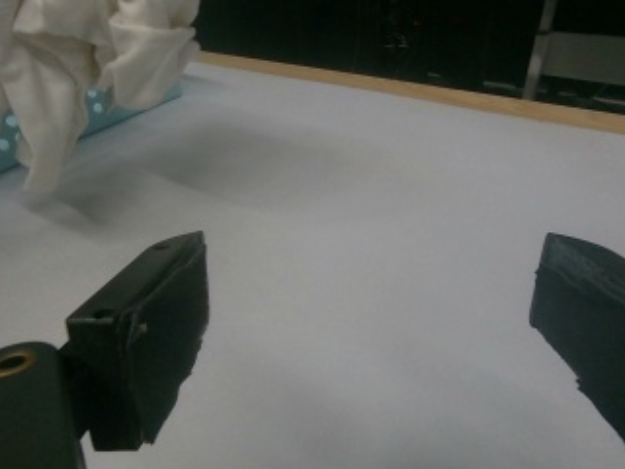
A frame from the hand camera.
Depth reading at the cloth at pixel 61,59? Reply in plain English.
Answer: It's 257 mm away.
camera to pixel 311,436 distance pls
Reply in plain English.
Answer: It's roughly 173 mm from the lens.
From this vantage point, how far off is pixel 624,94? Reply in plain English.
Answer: I'd say 1692 mm.
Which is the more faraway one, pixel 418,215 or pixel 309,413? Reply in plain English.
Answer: Pixel 418,215, by depth.
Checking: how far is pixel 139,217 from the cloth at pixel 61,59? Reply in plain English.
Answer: Close to 108 mm.
